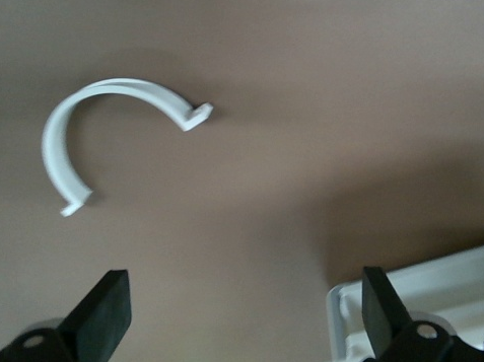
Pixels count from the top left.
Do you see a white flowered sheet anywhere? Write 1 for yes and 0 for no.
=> 0
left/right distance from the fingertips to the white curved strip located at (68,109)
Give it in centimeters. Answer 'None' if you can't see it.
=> 19 cm left
